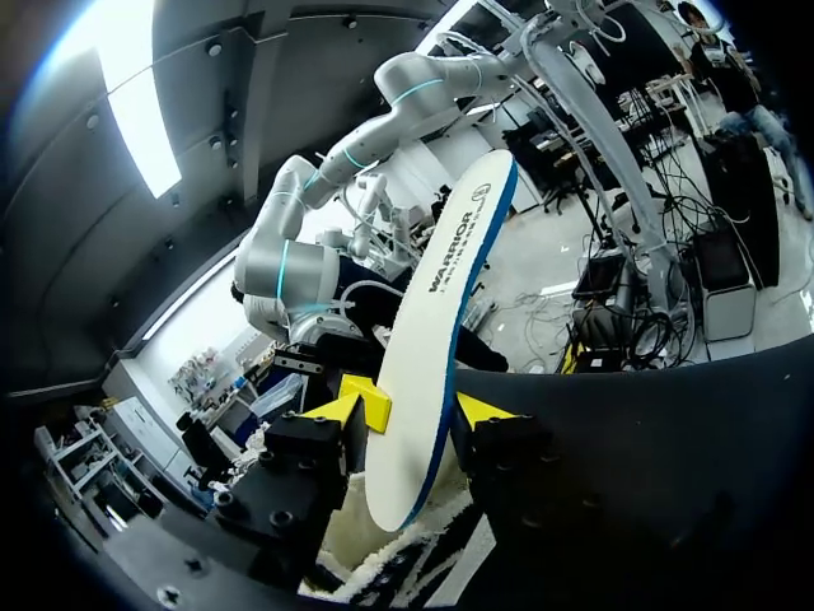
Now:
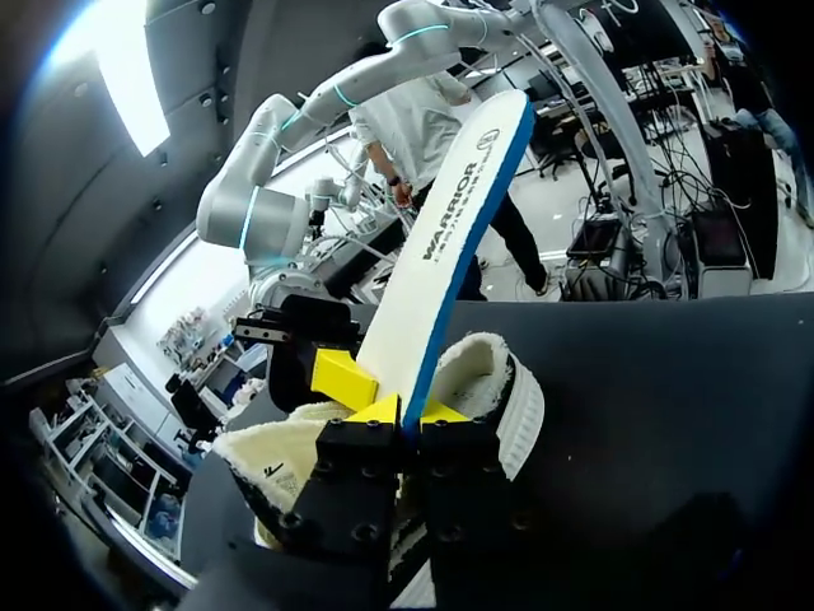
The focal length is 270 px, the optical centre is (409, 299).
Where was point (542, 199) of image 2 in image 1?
[548, 235]
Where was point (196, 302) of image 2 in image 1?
[208, 343]
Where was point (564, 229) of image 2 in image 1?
[571, 264]
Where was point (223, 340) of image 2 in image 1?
[235, 382]
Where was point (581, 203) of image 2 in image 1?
[585, 240]
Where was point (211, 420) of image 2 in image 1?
[223, 461]
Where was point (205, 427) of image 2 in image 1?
[216, 466]
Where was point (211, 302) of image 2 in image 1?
[223, 344]
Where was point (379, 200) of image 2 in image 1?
[388, 248]
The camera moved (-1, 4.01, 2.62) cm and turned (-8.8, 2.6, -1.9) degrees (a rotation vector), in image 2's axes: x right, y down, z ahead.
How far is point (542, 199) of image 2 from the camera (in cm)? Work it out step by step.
Match in image 1: (548, 235)
Lens distortion: too large to triangulate
Depth by eye ≈ 241.0 cm
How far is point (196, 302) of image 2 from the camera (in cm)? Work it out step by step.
Match in image 1: (208, 343)
Lens distortion: too large to triangulate
Depth by eye ≈ 341.0 cm
